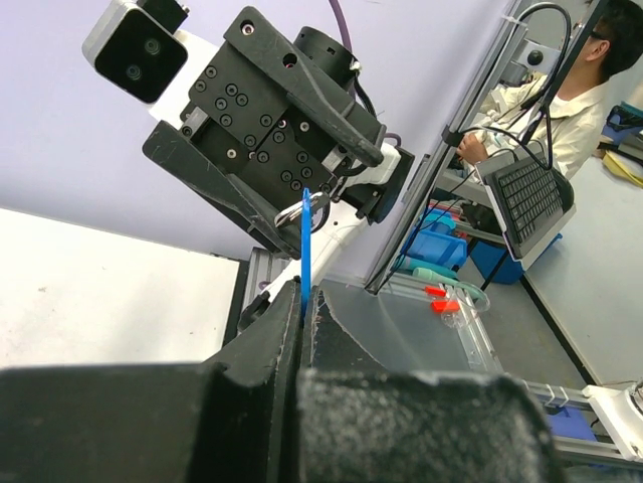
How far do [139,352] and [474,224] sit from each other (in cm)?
119.1

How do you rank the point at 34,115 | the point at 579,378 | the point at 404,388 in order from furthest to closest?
1. the point at 579,378
2. the point at 34,115
3. the point at 404,388

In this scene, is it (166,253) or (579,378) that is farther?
(579,378)

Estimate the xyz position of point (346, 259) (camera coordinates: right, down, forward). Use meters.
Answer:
(0.062, 0.030, 0.923)

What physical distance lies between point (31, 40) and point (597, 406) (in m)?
1.277

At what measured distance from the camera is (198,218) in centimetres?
86.2

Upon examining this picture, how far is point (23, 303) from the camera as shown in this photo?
635 mm

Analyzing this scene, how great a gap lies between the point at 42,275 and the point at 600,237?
2.652 metres

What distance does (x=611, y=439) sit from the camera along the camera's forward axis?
79.8 cm

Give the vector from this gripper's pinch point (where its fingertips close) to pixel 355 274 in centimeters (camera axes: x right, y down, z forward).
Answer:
(9.1, 5.0, 80.0)

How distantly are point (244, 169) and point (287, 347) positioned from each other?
0.157 m

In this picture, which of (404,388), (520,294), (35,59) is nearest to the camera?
(404,388)

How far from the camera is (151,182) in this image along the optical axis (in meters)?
0.806

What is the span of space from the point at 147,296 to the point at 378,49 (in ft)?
1.957

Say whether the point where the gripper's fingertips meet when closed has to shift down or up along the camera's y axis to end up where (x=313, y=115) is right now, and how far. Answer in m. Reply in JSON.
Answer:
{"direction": "up", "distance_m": 0.079}

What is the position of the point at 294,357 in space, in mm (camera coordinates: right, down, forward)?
(-5, 23, 83)

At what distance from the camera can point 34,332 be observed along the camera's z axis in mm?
604

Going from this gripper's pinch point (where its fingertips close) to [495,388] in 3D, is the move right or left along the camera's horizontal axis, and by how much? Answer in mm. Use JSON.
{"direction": "right", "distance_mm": 20}

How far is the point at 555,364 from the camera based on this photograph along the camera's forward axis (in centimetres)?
220.0

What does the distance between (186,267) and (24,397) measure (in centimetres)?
81.8

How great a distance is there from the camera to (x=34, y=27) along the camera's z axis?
24.98 inches

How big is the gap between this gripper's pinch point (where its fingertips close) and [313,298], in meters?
0.026

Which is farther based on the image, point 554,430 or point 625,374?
point 625,374

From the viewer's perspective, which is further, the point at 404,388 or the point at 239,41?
the point at 239,41

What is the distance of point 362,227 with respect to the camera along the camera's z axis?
625 mm

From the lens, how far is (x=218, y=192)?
205 mm

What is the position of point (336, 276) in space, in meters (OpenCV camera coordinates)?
(0.039, 0.071, 0.931)
